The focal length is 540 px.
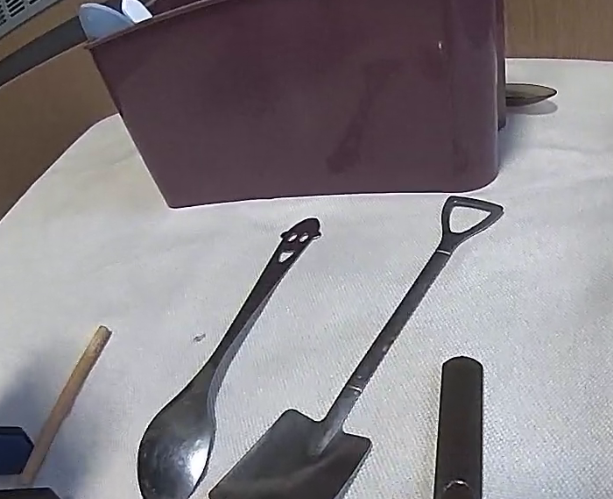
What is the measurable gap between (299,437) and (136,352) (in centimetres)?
8.9

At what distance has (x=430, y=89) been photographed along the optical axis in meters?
0.20

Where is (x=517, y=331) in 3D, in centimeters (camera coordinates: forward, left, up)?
(15.5, -6.4, -2.4)

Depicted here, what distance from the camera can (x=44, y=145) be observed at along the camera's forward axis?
0.59 m

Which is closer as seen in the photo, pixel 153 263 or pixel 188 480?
pixel 188 480

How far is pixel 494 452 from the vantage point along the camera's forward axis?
0.12 meters

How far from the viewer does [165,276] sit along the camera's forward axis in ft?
0.79

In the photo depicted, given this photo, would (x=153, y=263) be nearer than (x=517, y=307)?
No

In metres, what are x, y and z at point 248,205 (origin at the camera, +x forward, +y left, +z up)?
(0.267, 0.029, 0.022)

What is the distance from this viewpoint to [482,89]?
196mm

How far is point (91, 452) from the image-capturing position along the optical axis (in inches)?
6.82

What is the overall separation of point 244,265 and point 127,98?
106mm

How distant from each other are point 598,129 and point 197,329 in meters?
0.21

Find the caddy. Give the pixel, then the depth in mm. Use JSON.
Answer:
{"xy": [316, 104], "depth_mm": 219}

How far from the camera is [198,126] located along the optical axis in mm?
248

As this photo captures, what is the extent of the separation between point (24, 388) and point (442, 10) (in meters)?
0.22

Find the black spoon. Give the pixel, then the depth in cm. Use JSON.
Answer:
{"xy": [456, 473], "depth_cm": 12.0}

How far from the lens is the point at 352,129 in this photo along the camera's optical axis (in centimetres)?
22.2

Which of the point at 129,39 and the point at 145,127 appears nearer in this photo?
the point at 129,39
